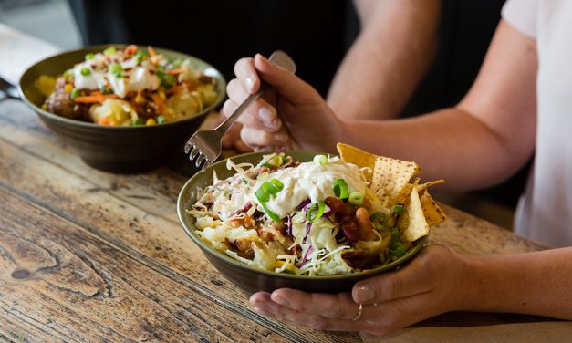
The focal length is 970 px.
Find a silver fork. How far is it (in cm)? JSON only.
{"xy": [214, 137], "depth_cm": 89.9}
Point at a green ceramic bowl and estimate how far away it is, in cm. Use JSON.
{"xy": [254, 274], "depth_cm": 74.1}
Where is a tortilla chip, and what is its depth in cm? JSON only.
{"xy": [414, 219], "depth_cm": 77.4}
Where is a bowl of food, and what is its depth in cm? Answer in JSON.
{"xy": [306, 217], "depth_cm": 75.7}
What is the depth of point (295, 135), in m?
1.00
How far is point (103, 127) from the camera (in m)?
0.94
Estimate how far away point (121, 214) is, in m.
0.94
